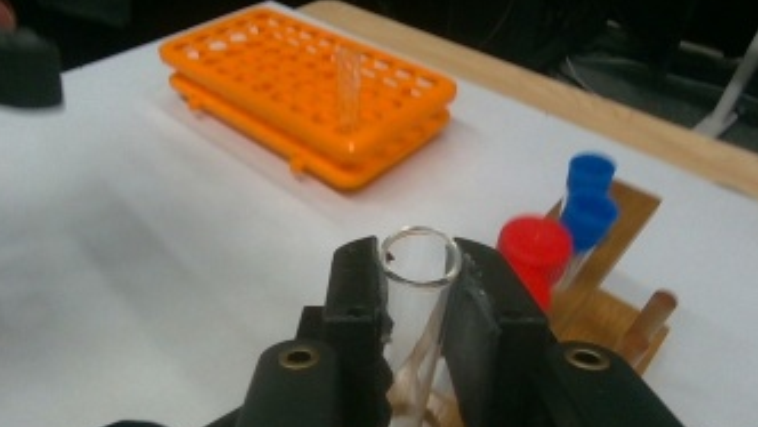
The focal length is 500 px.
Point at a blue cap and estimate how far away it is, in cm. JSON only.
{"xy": [587, 215], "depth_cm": 16.1}
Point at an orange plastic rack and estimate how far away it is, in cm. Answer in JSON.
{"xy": [256, 65], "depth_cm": 40.8}
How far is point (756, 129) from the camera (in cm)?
151.2
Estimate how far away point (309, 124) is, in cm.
34.4
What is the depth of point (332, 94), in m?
0.38
